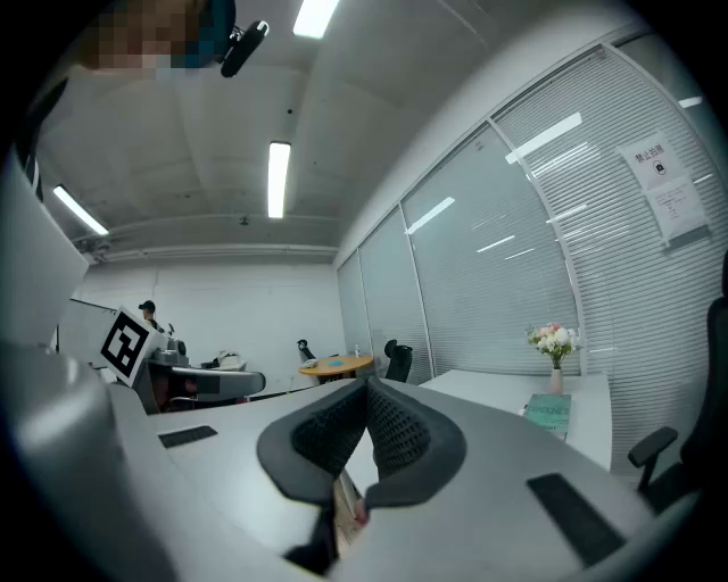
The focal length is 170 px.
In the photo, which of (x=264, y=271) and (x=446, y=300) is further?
(x=264, y=271)

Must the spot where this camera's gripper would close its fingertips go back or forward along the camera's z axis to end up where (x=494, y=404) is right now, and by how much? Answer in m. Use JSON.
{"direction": "forward", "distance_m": 0.487}

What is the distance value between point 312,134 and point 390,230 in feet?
5.790

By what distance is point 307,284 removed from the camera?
11.285 feet

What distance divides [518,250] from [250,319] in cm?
378.4

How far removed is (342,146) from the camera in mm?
2061

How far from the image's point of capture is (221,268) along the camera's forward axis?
2852 mm

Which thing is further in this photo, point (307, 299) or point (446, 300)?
point (307, 299)

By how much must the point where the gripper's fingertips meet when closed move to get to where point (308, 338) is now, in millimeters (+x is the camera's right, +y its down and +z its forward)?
(-1093, 844, 3100)

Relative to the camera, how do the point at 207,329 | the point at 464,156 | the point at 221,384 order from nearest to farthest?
the point at 221,384
the point at 464,156
the point at 207,329

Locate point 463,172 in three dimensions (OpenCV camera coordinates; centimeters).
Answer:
(72.9, -89.4, 103.2)

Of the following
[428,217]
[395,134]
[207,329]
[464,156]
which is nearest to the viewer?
[464,156]

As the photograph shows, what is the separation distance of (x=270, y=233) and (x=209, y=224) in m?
1.315

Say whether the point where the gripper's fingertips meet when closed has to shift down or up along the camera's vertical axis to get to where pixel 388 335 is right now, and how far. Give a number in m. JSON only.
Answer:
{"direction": "down", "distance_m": 0.471}

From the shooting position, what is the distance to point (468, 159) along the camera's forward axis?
0.978 m

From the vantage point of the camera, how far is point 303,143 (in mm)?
1915

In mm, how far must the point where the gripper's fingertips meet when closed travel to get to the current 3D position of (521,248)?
1159

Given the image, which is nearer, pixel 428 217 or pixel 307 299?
pixel 428 217

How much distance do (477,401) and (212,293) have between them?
4.083 metres

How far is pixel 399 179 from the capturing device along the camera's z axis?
5.431 feet

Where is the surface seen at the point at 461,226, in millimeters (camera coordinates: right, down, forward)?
(699, -478, 1124)

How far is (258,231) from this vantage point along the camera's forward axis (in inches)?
120.82

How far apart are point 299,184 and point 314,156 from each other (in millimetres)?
608

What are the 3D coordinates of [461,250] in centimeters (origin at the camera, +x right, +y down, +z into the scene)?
(69.8, -30.3, 114.9)

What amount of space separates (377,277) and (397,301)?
1.659ft

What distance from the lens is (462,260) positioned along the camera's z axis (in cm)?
114.7

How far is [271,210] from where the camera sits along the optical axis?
2.084 meters
